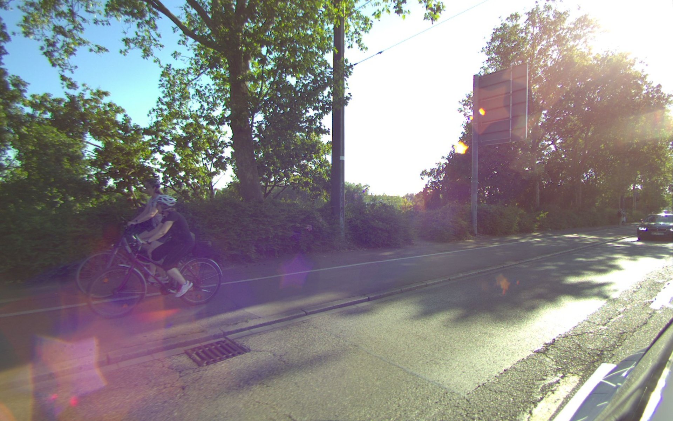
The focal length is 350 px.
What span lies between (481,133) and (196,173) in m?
13.7

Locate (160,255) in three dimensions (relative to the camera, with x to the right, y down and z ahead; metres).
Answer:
(-2.44, 0.67, 4.94)

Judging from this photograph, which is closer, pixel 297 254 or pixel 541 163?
pixel 297 254

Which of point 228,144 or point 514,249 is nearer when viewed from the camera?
point 228,144

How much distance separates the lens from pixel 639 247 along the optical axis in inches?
543

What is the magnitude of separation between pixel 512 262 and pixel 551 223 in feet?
58.5

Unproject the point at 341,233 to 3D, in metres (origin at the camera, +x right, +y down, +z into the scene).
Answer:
(0.30, 0.83, 11.20)

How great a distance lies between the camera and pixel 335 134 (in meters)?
11.3

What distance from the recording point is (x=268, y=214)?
928 centimetres

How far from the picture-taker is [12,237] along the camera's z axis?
6069 mm

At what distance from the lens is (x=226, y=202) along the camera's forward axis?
28.9 feet

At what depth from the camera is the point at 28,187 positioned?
23.0 feet

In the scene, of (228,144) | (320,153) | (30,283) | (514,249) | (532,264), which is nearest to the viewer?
(30,283)

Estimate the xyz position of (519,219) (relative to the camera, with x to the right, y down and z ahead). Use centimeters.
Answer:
(1084, 74, 2013)

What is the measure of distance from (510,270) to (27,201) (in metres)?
10.5

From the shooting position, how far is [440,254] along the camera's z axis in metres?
10.4

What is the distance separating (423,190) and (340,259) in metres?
18.7

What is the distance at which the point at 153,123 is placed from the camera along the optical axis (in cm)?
1618

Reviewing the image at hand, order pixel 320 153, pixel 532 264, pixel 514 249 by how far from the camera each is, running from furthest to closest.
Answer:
pixel 320 153, pixel 514 249, pixel 532 264

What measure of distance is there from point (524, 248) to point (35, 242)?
13500mm

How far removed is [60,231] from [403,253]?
8221 mm

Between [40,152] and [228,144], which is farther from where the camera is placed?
[228,144]

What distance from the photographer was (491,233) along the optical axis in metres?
17.9
